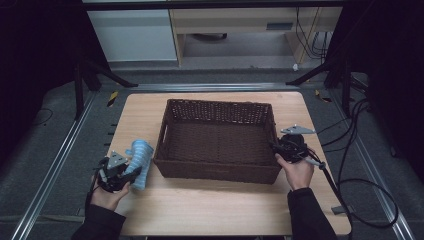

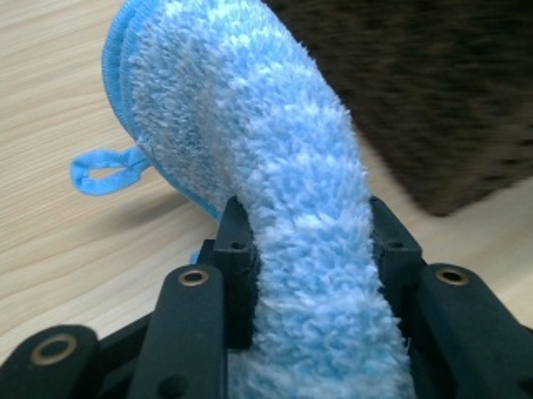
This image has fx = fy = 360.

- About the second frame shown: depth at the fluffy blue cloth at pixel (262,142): 80 millimeters
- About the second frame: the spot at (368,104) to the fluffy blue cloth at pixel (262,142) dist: 129 millimeters
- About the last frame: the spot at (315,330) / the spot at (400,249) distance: 25 millimeters
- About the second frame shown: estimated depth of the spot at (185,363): 52 millimeters
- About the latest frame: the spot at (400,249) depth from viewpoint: 76 millimeters
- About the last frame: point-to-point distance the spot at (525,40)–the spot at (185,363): 124 millimeters
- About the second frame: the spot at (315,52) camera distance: 212 millimeters
